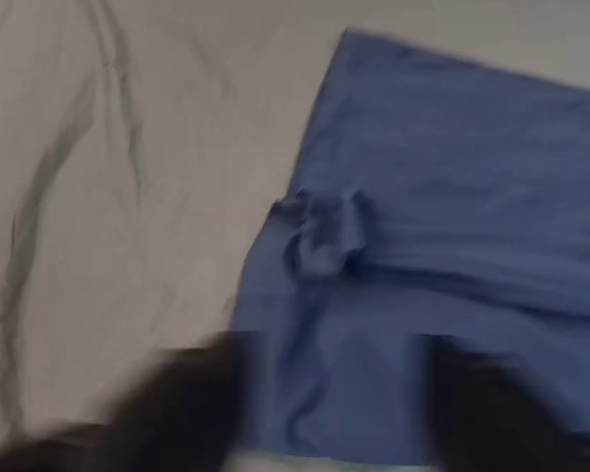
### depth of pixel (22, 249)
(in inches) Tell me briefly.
Maybe 9.0 in.

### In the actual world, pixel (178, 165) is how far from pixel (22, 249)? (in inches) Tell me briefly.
~4.8 in

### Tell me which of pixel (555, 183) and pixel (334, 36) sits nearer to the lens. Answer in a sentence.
Pixel (555, 183) is closer.

